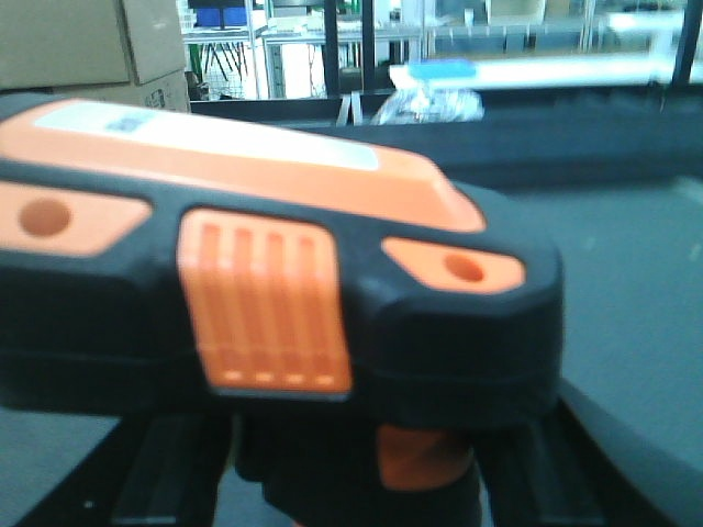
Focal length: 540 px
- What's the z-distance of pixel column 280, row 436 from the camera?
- 10.0 cm
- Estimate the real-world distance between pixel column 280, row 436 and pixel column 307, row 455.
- 0.6 cm
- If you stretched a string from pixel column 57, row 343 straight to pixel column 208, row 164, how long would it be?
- 3.0 cm
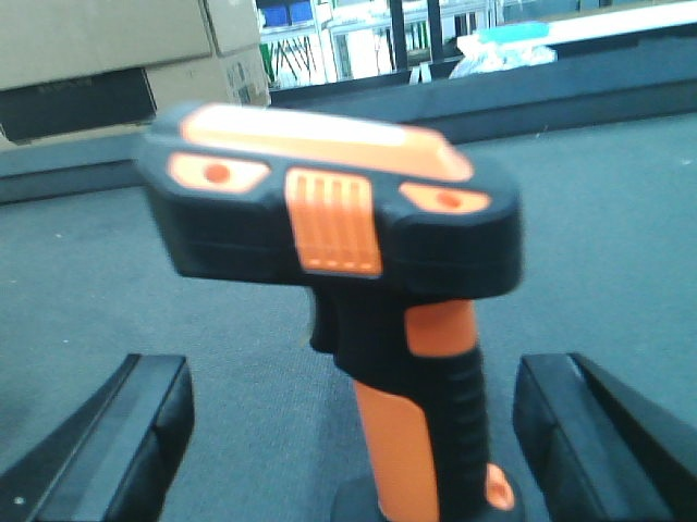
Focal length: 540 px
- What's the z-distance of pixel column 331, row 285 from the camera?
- 14.6 cm
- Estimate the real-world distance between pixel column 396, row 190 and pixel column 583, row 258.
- 31.7 cm
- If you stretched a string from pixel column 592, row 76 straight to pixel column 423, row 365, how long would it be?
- 63.1 cm
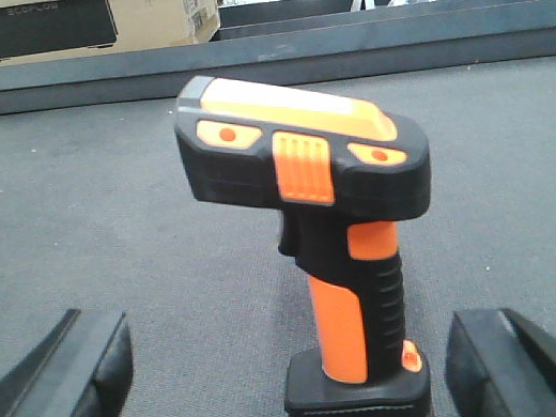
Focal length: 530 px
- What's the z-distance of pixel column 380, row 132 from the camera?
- 21.2 cm
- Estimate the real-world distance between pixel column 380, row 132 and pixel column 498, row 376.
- 13.6 cm
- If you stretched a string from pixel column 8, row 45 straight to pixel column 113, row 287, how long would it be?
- 62.7 cm
